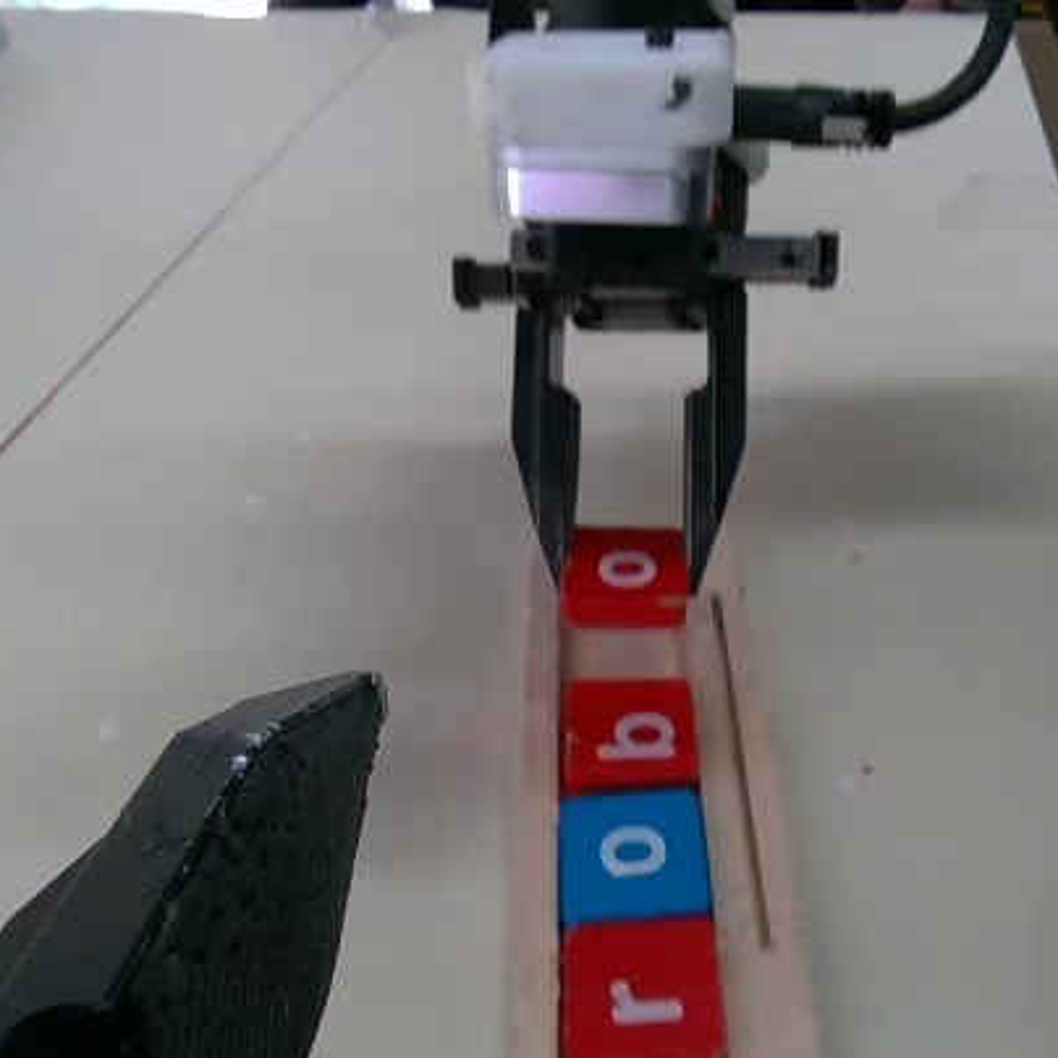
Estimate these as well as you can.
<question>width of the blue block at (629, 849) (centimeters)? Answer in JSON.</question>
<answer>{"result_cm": 3}</answer>
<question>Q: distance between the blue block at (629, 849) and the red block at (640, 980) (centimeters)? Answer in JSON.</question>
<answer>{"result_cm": 3}</answer>
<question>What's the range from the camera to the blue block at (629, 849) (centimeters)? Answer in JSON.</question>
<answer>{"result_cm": 22}</answer>
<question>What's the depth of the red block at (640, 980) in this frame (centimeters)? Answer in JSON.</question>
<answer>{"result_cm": 20}</answer>
